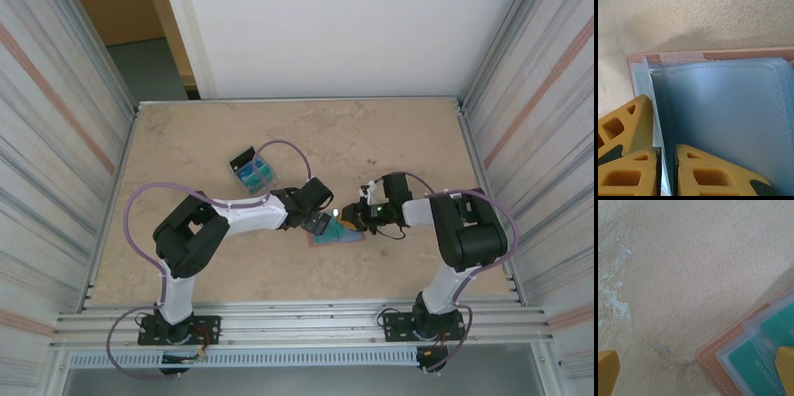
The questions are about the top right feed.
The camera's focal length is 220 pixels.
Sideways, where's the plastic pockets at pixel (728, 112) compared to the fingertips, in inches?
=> 0.8 to the right
